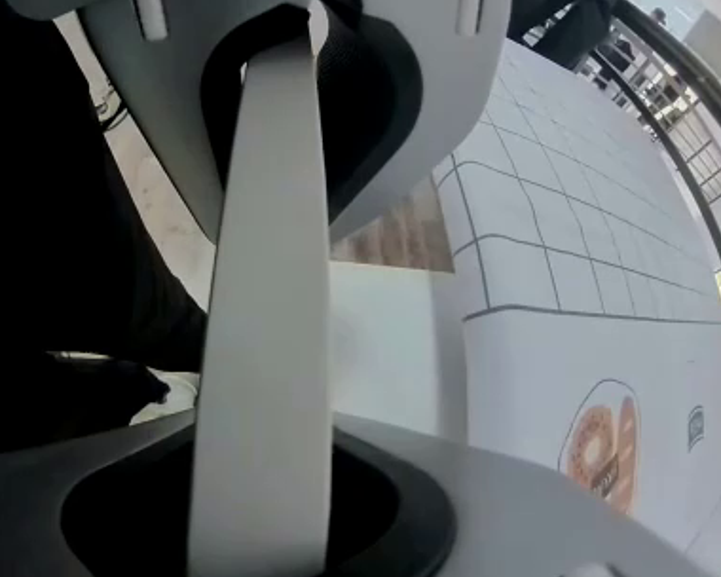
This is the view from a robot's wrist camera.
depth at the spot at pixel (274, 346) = 1.8 inches.
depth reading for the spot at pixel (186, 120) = 2.1 inches.
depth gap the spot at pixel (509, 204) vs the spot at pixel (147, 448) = 6.6 inches.
